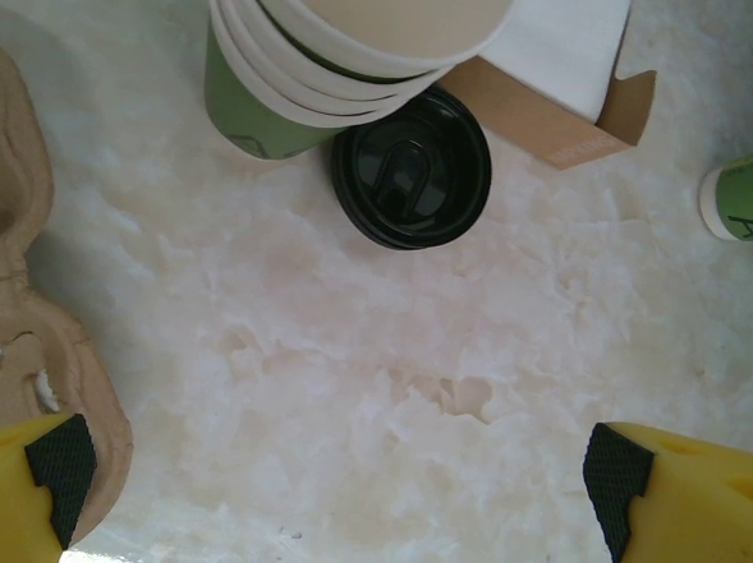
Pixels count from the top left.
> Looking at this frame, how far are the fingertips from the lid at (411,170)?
21.4 centimetres
